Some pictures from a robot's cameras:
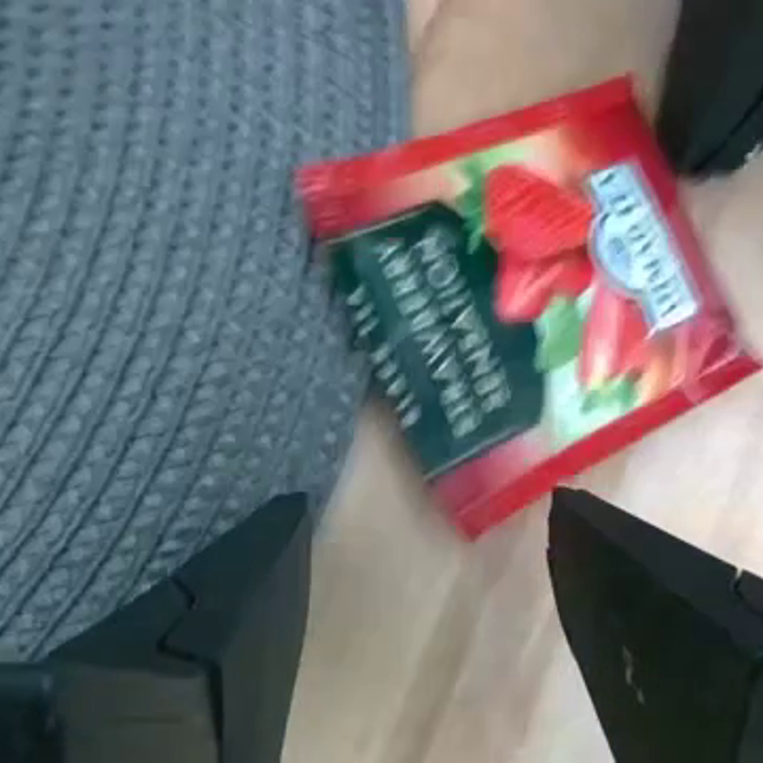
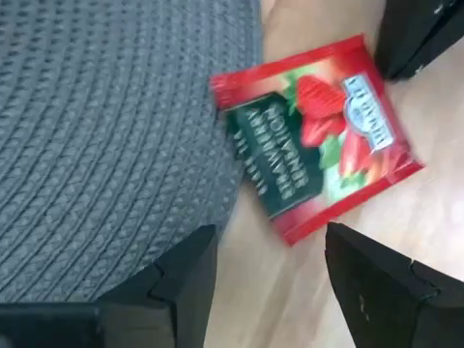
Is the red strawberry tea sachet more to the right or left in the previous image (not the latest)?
Right
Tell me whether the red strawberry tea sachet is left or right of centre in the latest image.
Right
